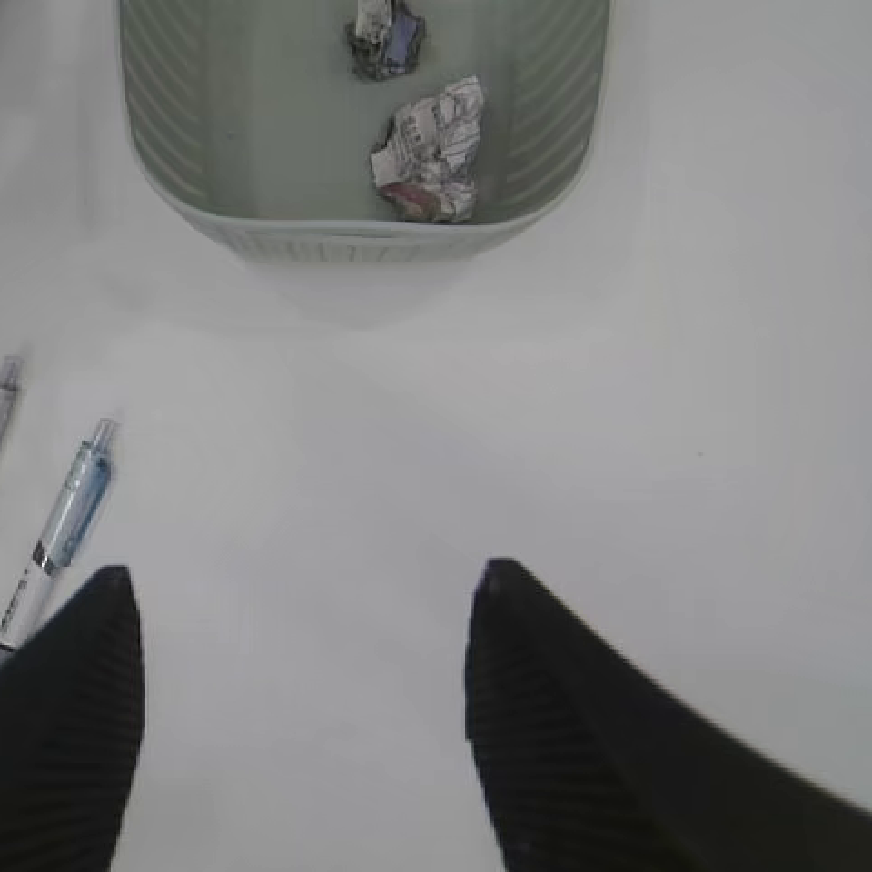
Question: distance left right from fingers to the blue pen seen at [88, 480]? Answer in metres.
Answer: Left: 0.081 metres

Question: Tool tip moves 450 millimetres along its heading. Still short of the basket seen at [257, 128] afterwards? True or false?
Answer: False

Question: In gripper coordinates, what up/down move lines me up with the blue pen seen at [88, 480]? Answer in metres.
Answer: Down: 0.103 metres

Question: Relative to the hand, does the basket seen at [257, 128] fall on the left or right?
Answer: Left

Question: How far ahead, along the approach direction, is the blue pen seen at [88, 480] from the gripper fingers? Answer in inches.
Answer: 8.4 inches

